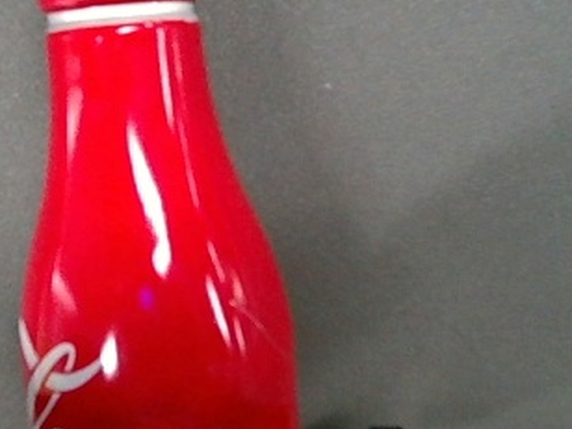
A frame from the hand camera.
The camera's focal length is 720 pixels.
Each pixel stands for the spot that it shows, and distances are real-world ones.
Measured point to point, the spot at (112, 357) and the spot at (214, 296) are 0.8 inches apart.
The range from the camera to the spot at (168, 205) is 4.5 inches.
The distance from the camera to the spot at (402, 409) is 6.9 inches.
